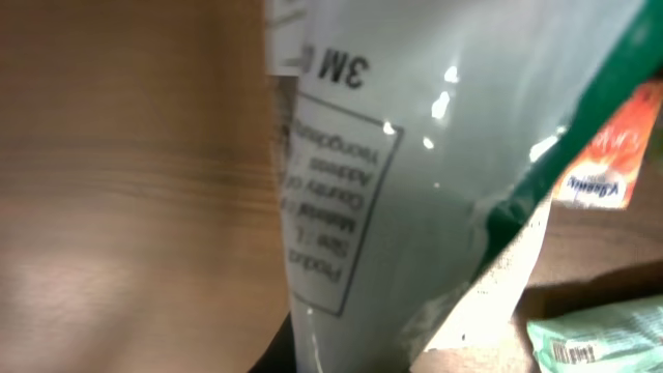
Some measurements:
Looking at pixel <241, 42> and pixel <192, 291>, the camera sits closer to pixel <241, 42>.
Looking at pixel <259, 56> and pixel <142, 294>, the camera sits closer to pixel <259, 56>.
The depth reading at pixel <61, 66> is 0.253m.
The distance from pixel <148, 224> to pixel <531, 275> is 0.301m.
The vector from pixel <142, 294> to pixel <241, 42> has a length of 0.226m.
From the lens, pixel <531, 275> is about 0.246m away.
